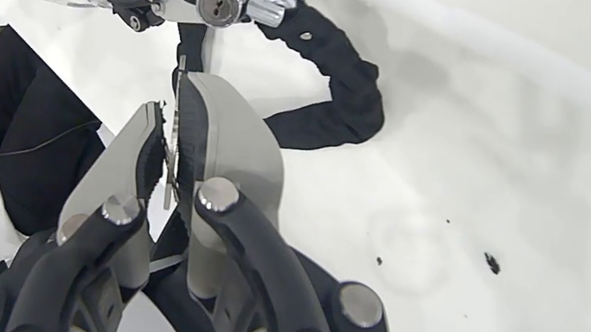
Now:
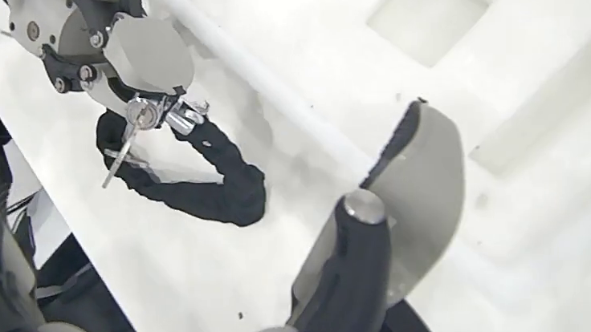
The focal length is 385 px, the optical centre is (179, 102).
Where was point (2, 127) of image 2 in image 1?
[89, 113]
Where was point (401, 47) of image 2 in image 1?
out of view
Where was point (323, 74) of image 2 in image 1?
out of view
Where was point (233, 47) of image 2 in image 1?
out of view
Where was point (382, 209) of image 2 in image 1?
moved
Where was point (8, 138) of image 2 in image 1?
[98, 123]
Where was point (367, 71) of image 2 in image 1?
out of view
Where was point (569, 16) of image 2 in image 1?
out of view
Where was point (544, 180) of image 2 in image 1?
out of view
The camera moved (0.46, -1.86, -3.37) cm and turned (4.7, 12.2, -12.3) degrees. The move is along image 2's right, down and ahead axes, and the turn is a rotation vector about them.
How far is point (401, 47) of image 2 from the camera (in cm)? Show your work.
In image 1: out of view, so can't triangulate
Depth ≈ 23.1 cm
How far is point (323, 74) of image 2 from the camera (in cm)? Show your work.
In image 1: out of view, so can't triangulate
Depth ≈ 25.2 cm
